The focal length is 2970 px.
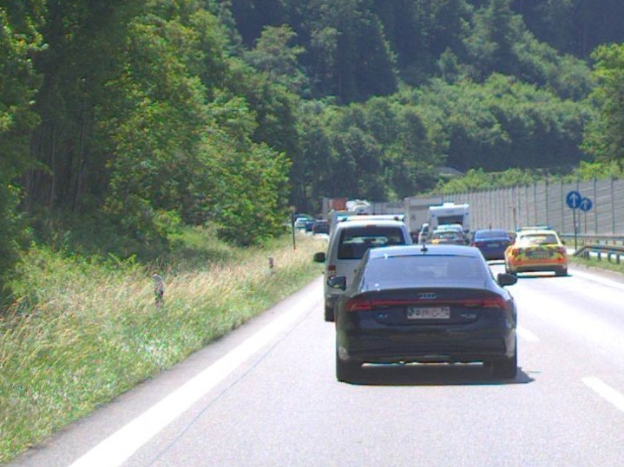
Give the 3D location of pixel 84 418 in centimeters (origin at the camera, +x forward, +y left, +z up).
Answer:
(2323, 177, -143)

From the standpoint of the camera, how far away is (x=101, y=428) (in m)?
23.3

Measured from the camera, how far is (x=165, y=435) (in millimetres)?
22276

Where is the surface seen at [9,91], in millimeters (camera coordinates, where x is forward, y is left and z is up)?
(44969, 4550, 2137)

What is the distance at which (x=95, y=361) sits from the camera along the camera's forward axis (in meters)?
27.1

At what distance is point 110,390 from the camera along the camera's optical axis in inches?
1033

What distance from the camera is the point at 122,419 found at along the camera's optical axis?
960 inches

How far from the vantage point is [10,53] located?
1818 inches

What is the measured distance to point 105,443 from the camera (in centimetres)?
2129

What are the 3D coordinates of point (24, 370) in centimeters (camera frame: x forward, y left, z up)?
(2341, 226, -107)

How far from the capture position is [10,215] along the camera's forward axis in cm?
4549

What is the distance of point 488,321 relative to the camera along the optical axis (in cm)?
2949
